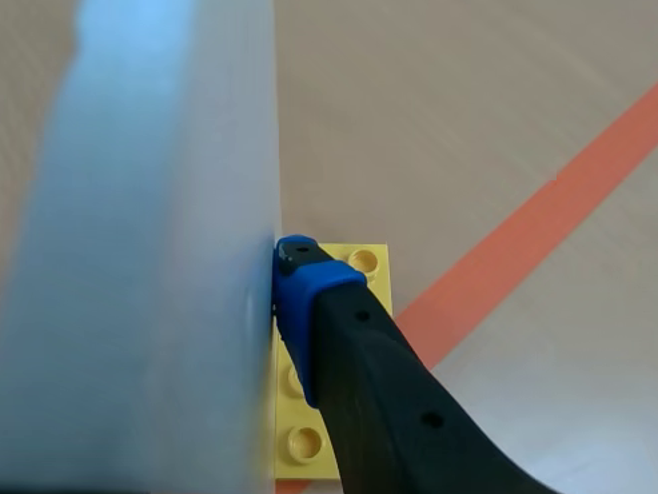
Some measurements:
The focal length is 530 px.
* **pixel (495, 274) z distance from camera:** 8 in.
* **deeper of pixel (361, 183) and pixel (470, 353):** Pixel (361, 183).
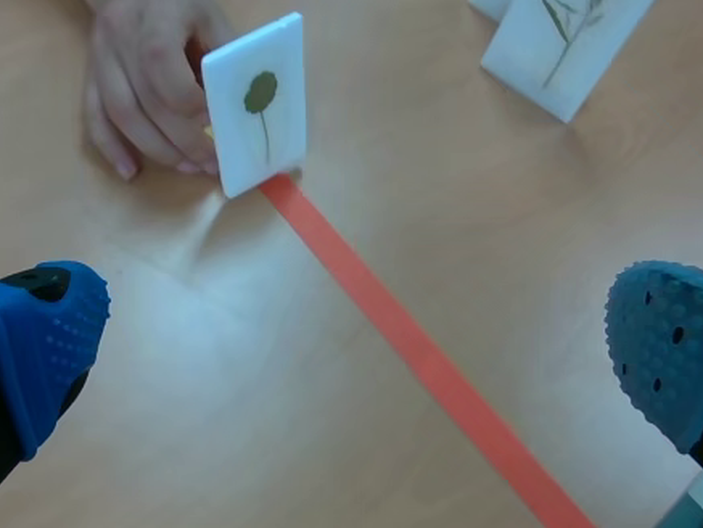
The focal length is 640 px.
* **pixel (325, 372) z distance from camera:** 12 in.
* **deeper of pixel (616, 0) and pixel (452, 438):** Pixel (616, 0).
